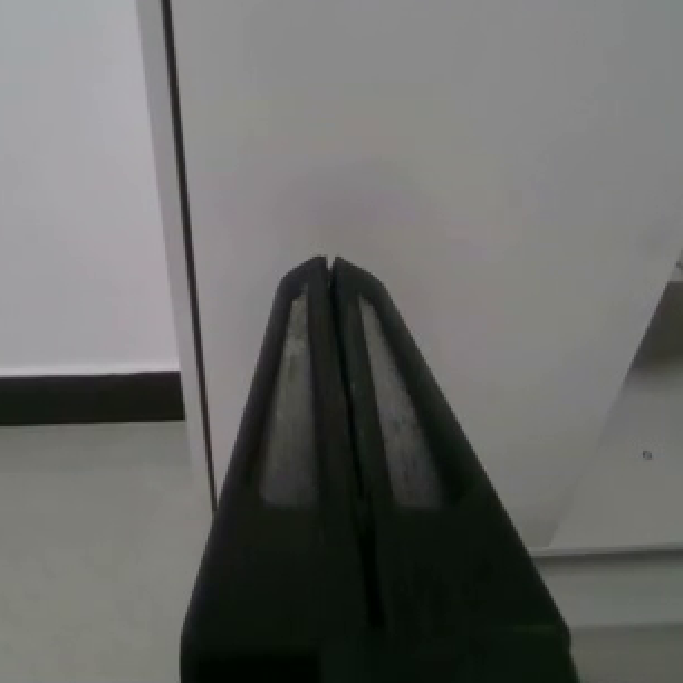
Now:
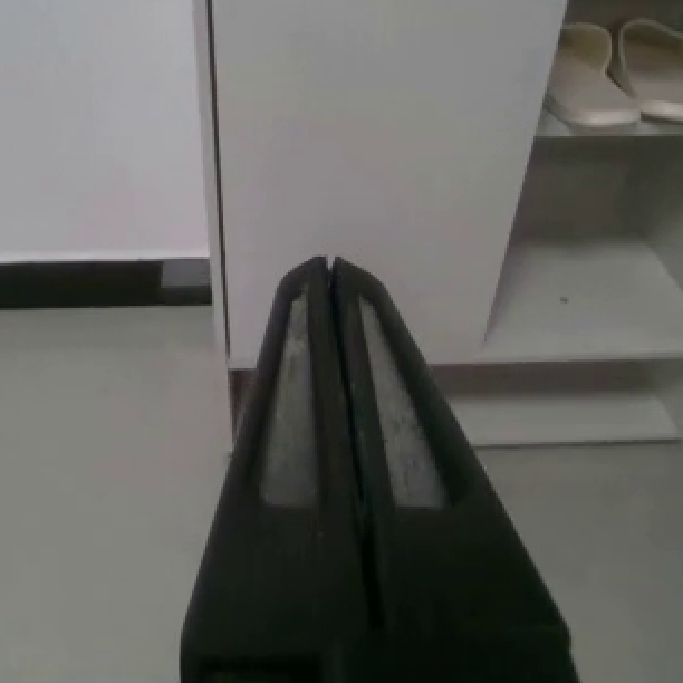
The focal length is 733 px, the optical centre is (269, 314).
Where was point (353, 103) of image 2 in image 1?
[395, 278]
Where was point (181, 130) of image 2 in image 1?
[158, 231]
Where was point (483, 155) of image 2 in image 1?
[576, 334]
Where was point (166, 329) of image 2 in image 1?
[144, 458]
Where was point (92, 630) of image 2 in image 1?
out of view
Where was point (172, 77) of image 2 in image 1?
[145, 168]
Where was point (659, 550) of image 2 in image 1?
out of view
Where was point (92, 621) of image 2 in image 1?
out of view
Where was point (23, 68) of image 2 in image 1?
out of view
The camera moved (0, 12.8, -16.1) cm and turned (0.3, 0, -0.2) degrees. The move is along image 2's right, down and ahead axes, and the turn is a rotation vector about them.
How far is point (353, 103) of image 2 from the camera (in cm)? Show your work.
Match in image 1: (395, 278)
Lens distortion: small
Corrected for the turn = (395, 278) rotated by (-0.3, 0, 0.2) degrees = (395, 282)
Disparity in y = 282 - 103 = 179 px
Pixels from centre = 282 - 314 = -32 px
Depth = (focal length * move down - pixels from centre * move ahead) / disparity = (733 * 12.8 - (-32) * (-16.1)) / 179 = (9382.4 - 515.2) / 179 = 8867.2 / 179 = 49.5 cm
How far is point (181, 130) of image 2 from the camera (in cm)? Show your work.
Match in image 1: (158, 231)
Lens distortion: small
Corrected for the turn = (158, 231) rotated by (-0.3, 0, 0.2) degrees = (158, 234)
Disparity in y = 234 - 130 = 104 px
Pixels from centre = 234 - 314 = -80 px
Depth = (focal length * move down - pixels from centre * move ahead) / disparity = (733 * 12.8 - (-80) * (-16.1)) / 104 = (9382.4 - 1288) / 104 = 8094.4 / 104 = 77.8 cm
